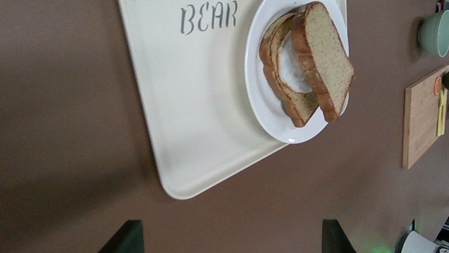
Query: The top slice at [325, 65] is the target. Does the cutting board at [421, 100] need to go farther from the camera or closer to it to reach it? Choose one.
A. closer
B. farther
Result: A
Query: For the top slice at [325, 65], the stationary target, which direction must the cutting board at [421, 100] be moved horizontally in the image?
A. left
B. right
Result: A
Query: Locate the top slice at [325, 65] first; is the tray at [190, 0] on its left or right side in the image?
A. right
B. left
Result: B
